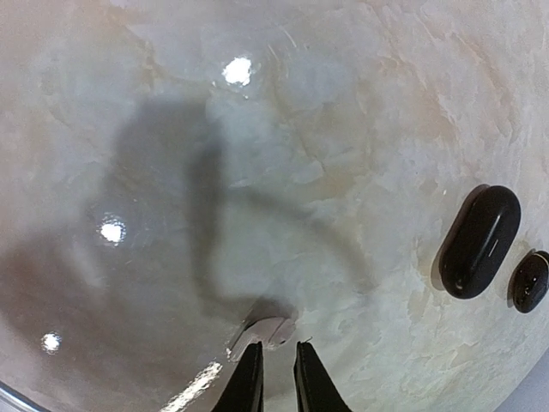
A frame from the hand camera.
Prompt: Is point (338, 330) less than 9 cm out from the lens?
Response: no

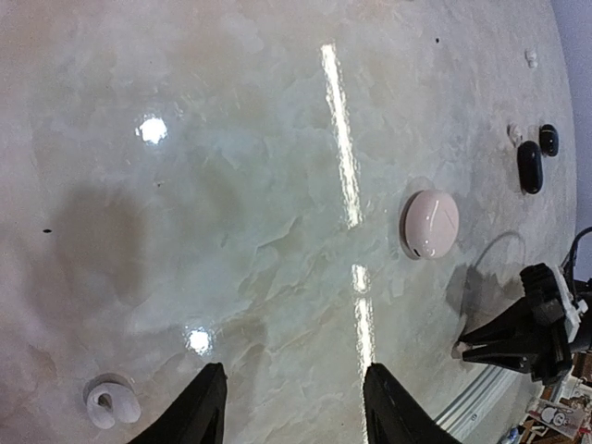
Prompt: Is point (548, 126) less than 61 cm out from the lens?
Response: yes

